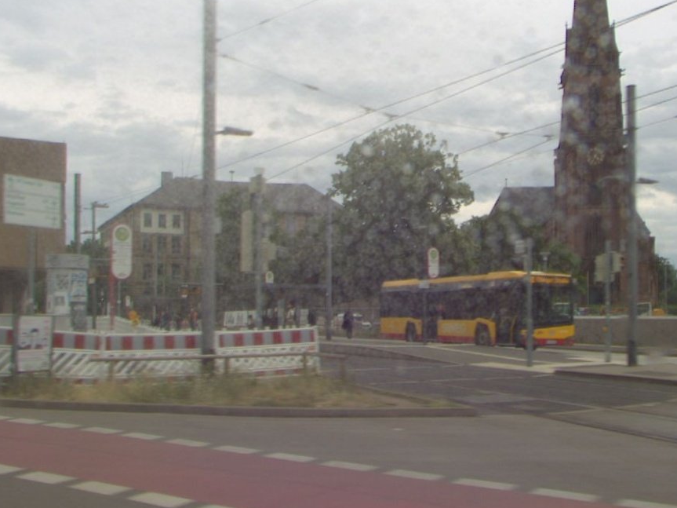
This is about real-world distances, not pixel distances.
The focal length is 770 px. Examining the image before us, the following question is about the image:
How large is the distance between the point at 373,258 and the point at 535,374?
2299 inches

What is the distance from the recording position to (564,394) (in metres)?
14.4

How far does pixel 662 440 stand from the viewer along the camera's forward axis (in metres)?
8.91

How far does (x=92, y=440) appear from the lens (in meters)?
8.39

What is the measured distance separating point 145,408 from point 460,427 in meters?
4.37

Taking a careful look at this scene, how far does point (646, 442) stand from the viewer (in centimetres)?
882

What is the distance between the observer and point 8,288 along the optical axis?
112 feet

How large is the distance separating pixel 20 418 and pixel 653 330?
103 feet

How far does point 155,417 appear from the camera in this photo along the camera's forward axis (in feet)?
33.0

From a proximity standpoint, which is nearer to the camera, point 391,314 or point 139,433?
point 139,433

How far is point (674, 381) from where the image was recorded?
15.9 metres

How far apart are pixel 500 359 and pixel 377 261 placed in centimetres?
5357

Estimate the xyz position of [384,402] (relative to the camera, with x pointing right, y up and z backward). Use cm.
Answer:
(72, -218, -1161)

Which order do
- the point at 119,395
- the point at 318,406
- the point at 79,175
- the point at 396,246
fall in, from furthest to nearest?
the point at 396,246, the point at 79,175, the point at 119,395, the point at 318,406

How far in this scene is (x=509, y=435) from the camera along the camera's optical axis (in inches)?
360

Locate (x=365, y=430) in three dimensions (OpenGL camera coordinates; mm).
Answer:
(339, -2060, -9253)

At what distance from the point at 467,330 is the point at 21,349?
2149 centimetres

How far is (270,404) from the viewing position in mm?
10956

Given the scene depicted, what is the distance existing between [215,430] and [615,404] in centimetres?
708

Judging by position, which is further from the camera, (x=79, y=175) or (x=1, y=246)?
(x=79, y=175)

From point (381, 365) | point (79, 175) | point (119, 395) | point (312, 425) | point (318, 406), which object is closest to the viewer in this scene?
point (312, 425)

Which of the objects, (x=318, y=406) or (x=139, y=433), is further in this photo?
(x=318, y=406)

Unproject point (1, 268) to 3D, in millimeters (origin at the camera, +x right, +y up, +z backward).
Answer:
(-12531, -565, -29376)
